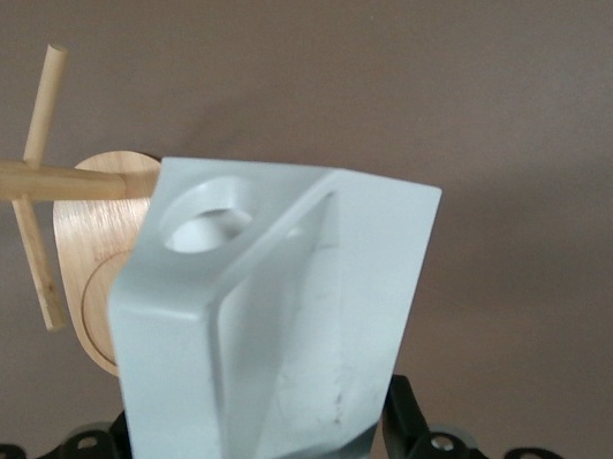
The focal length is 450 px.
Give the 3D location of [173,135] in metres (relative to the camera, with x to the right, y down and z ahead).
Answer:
(-0.123, -0.087, 0.412)

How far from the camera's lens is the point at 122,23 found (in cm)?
40.7

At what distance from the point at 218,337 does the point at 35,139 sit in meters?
0.246

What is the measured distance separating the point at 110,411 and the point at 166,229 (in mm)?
415

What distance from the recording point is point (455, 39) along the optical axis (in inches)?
15.85

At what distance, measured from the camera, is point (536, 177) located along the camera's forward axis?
16.10 inches

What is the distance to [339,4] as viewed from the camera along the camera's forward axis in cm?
40.3

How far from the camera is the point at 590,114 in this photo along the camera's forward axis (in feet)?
1.327

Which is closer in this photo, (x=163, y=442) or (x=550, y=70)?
(x=163, y=442)

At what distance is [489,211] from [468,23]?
6.67 inches

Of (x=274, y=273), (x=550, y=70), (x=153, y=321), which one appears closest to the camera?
(x=153, y=321)

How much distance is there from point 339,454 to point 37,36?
0.450 meters

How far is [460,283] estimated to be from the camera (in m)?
0.416

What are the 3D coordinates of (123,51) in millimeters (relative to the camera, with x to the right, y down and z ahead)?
(-167, -163, 409)

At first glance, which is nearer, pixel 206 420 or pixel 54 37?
pixel 206 420

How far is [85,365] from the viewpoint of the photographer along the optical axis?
0.428m

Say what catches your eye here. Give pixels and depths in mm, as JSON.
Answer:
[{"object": "cup", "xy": [280, 328], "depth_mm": 108}]

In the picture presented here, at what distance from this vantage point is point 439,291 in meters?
0.417
